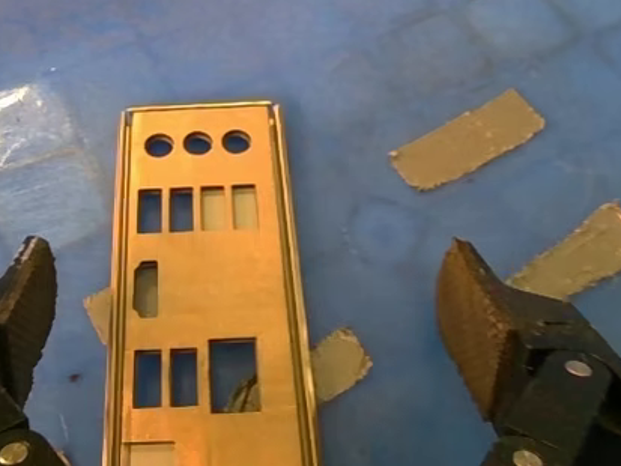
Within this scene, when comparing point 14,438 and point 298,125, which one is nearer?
point 14,438

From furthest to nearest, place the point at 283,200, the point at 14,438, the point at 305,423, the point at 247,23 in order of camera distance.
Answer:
the point at 247,23, the point at 283,200, the point at 305,423, the point at 14,438

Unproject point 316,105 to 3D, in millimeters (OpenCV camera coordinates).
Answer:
(1, -40, 207)

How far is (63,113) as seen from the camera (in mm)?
202

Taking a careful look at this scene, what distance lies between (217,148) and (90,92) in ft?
0.163

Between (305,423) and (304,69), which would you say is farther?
(304,69)

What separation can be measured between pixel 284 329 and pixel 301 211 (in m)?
0.038

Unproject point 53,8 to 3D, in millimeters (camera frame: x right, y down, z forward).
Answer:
(-91, -80, 221)

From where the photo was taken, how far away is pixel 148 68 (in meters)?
0.211

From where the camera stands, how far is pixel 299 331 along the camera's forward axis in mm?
169

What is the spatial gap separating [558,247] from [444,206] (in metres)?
0.032

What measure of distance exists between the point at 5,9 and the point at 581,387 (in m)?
0.214

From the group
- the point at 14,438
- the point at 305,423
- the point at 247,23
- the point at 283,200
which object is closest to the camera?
the point at 14,438

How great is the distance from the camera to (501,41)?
222mm

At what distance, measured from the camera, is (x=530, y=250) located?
189mm

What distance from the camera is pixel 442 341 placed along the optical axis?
162 mm

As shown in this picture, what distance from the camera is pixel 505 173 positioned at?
0.200 m

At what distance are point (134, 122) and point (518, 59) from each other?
0.123 m

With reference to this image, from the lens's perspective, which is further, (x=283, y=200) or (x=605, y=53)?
(x=605, y=53)

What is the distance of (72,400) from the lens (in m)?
0.160

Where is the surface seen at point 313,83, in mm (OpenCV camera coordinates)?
(0, -48, 211)

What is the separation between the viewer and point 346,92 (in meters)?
0.210
